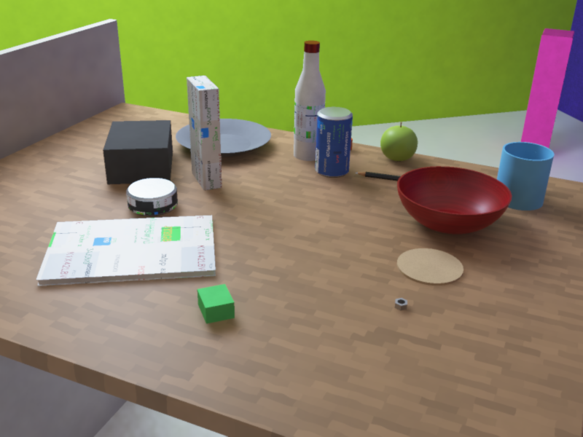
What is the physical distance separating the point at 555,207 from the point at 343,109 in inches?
16.57

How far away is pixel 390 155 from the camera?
131.5 centimetres

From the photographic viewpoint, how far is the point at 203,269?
94.8cm

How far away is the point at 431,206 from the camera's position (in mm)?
1150

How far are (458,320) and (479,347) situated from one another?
0.055 m

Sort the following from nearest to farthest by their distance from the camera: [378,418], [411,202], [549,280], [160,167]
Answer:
[378,418] → [549,280] → [411,202] → [160,167]

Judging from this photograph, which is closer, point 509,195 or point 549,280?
point 549,280

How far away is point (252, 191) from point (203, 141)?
0.128 m

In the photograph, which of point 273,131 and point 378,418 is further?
point 273,131

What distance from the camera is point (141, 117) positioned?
60.56 inches

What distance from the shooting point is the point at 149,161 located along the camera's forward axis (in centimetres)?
120.4

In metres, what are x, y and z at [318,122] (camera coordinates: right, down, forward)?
(0.050, -0.179, 1.230)

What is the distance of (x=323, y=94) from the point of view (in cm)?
128.0

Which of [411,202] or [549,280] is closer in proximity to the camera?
[549,280]

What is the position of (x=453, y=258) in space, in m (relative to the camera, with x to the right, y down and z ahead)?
(0.247, 0.060, 1.003)

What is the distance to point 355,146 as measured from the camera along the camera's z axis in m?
1.409

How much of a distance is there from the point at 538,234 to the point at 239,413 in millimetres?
618

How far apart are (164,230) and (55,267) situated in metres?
0.178

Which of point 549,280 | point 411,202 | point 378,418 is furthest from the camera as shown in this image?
point 411,202

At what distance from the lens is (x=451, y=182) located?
3.827ft

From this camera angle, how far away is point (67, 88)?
144.2 cm

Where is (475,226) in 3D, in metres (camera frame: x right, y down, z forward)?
(0.287, 0.013, 1.027)
